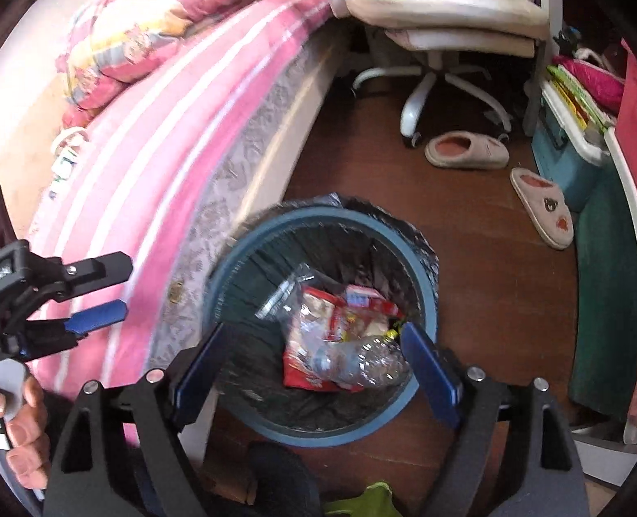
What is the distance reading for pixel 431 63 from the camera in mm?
567

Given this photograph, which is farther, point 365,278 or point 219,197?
point 365,278

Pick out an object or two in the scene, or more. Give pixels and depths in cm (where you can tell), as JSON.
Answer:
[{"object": "white swivel chair", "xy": [416, 104], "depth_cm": 58.1}, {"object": "clear plastic bottle", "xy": [364, 359]}, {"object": "pink striped cover", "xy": [158, 138], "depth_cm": 26.3}, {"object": "clear bag", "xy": [289, 290]}]

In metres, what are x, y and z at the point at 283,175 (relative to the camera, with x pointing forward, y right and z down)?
(0.499, -0.071, -0.171)

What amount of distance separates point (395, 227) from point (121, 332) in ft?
1.11

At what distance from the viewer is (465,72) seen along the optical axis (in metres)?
0.59

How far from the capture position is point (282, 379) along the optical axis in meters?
0.37

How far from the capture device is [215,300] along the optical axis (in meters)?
0.31

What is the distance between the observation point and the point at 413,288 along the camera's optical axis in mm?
248

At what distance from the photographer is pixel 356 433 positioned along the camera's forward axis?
0.652 feet

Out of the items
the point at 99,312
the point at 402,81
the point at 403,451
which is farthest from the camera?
the point at 402,81

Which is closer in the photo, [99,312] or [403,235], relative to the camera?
[99,312]

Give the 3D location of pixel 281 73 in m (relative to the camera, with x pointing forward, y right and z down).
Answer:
(0.433, -0.078, -0.394)

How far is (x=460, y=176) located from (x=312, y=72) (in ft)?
1.62

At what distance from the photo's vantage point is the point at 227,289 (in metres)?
0.32

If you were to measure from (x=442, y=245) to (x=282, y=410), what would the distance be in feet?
1.55

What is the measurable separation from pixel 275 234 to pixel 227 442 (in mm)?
539

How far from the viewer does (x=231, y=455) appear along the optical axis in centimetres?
46.2
